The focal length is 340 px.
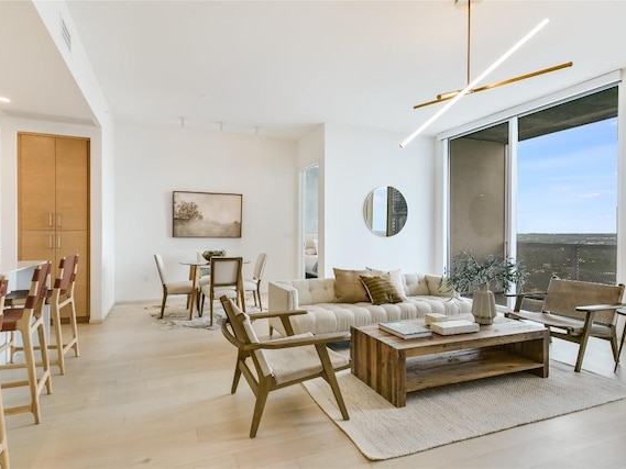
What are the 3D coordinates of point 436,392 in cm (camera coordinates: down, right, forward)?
(119, 93, 259)

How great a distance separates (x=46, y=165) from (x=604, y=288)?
21.0ft

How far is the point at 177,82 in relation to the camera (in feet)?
13.5

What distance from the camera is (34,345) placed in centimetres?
331

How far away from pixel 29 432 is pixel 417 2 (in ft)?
13.2

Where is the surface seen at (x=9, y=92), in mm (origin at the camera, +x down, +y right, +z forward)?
(-1409, -3016, 3266)

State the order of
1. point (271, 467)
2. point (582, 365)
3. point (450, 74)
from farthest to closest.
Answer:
point (450, 74) > point (582, 365) > point (271, 467)

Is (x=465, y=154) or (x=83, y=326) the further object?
(x=465, y=154)

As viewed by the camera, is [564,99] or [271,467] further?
[564,99]

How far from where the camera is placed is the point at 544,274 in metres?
4.82

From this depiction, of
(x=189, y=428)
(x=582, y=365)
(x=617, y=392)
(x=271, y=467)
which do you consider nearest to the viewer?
(x=271, y=467)

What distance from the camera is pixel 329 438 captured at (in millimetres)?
2008

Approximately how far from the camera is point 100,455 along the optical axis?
1811 mm

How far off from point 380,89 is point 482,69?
1152mm

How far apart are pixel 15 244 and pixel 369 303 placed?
14.3 feet

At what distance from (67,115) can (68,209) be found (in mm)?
1194

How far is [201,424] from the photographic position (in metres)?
2.12

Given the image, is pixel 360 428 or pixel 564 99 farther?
pixel 564 99

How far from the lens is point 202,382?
2.71 m

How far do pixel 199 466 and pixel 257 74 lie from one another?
3.75m

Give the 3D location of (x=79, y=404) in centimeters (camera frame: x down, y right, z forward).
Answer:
(120, -164, 233)

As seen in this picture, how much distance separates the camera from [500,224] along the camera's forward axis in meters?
5.39

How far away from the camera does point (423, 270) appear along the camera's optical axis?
6.39 meters
